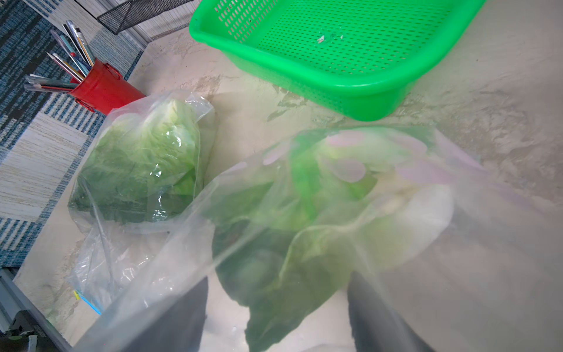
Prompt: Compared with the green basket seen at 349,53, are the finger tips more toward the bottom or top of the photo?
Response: Bottom.

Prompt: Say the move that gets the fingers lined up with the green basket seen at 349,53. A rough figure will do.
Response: Right: 0.10 meters / up: 0.11 meters.

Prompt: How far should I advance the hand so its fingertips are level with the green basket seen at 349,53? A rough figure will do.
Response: Approximately 0.27 meters.

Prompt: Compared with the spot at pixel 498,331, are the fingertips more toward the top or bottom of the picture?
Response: Top.

